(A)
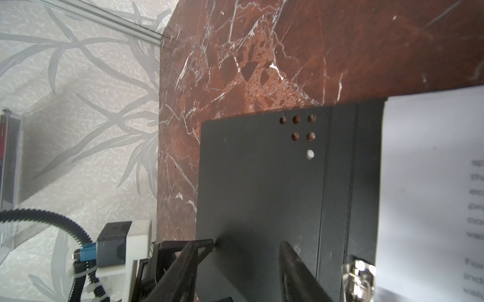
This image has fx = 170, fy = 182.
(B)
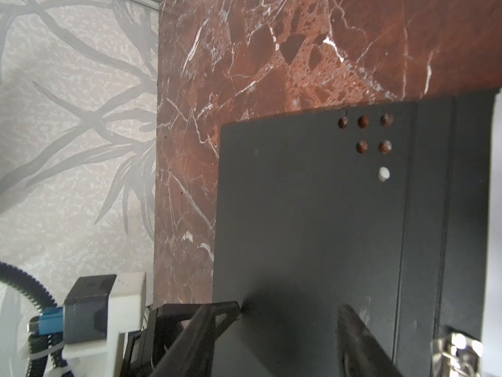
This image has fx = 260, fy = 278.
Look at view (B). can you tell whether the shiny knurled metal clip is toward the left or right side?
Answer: right
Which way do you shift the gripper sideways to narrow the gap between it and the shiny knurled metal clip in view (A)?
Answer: right
